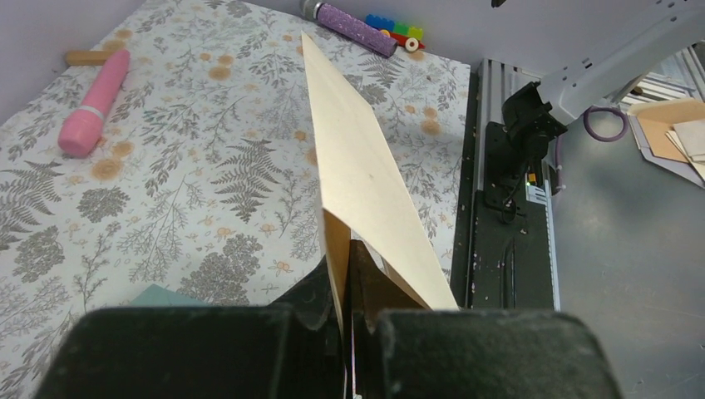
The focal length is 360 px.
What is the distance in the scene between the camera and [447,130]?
66.4cm

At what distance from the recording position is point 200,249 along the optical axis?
1.553 feet

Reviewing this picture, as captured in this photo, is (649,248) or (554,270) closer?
(554,270)

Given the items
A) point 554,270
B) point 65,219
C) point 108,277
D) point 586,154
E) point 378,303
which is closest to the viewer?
point 378,303

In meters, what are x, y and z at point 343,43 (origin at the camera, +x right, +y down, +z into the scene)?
(-0.022, -0.342, 0.763)

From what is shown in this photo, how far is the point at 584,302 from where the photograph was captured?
0.511 metres

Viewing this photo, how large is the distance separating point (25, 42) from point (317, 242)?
1.785 feet

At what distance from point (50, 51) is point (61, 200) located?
286mm

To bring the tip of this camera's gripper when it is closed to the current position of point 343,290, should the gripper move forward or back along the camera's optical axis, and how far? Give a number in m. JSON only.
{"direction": "back", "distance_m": 0.056}

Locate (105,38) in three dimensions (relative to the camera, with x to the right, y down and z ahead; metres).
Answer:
(-0.469, -0.311, 0.667)

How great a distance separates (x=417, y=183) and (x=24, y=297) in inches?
21.15

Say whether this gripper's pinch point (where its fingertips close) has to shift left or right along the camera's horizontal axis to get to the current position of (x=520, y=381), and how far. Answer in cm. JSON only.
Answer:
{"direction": "right", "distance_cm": 1.6}

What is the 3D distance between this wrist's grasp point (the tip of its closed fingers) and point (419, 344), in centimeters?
11.8

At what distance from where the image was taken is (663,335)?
501 mm

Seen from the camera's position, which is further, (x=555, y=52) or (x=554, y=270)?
(x=555, y=52)

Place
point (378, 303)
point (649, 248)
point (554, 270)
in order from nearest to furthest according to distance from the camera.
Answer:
1. point (378, 303)
2. point (554, 270)
3. point (649, 248)

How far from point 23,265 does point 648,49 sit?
2.590ft

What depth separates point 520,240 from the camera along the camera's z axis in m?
0.551

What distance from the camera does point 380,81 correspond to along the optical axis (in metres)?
0.713

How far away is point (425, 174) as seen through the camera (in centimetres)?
60.0

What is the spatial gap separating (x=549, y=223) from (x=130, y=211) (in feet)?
2.076

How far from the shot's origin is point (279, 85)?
66.5 cm

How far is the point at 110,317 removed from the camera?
0.033 meters

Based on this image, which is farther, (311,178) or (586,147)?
(586,147)

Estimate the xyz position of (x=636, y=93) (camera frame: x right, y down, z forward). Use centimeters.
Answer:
(65.2, -25.4, 81.7)

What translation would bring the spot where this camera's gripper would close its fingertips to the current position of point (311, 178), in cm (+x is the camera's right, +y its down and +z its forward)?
(-6.5, -5.8, 41.3)

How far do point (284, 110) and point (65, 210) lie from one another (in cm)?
35.5
